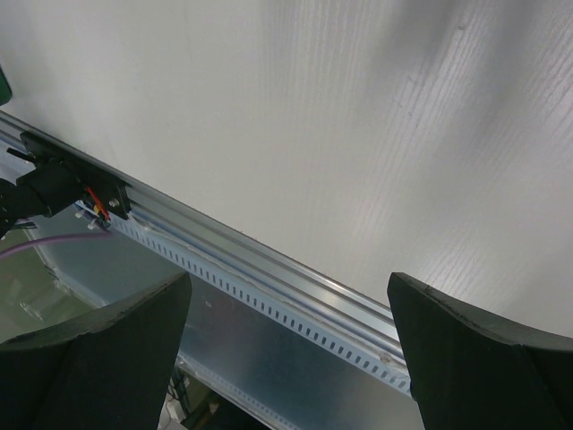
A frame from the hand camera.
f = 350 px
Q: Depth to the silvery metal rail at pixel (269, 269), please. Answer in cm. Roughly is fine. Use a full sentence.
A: From the viewpoint of this photo, the silvery metal rail at pixel (269, 269) is 39cm away.
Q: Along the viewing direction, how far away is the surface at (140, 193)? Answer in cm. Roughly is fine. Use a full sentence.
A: The z-distance from the camera to the surface at (140, 193) is 43cm.
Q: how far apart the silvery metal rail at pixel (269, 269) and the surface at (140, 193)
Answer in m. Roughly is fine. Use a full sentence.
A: The distance separating the silvery metal rail at pixel (269, 269) and the surface at (140, 193) is roughly 0.19m.
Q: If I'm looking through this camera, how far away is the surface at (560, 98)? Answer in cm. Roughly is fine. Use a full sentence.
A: The distance from the camera to the surface at (560, 98) is 18cm.
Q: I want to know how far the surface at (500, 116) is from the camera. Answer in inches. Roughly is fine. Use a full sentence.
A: From where the picture was taken, the surface at (500, 116) is about 8in away.
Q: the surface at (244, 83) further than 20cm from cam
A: yes
